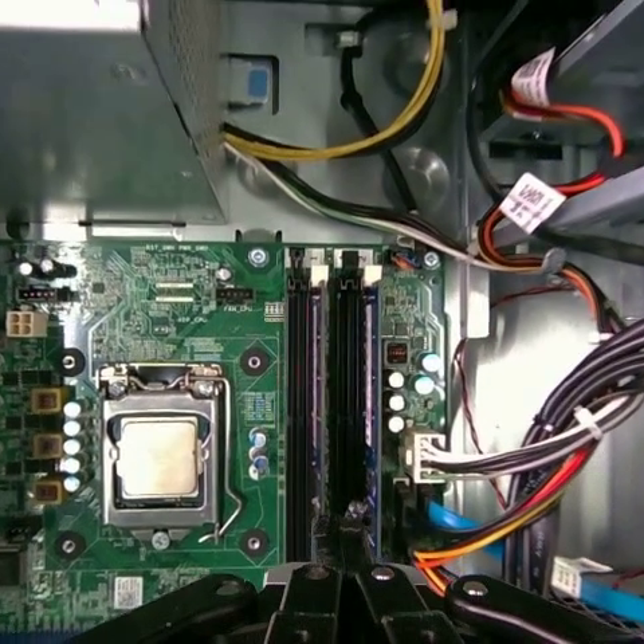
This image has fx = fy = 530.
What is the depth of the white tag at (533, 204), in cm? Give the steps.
True size: about 1.3 cm
Edges: (512, 189), (549, 216)
Size in pixels = sqrt((549 - 512)^2 + (216 - 189)^2) = 46 px
Depth = focal length * true size / size in pixels = 530 * 1.3 / 46 = 15.0 cm
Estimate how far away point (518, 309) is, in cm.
24.5
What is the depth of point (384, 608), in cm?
9.4
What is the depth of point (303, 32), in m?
0.23
